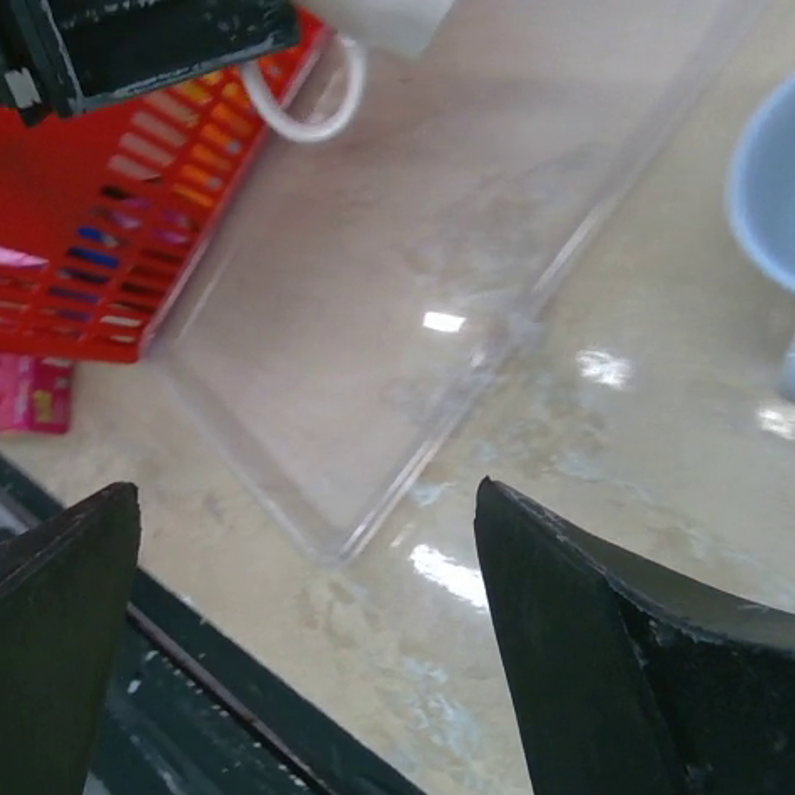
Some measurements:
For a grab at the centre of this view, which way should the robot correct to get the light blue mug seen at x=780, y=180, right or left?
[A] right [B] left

[A] right

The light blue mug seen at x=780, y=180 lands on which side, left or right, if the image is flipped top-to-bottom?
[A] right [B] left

[A] right

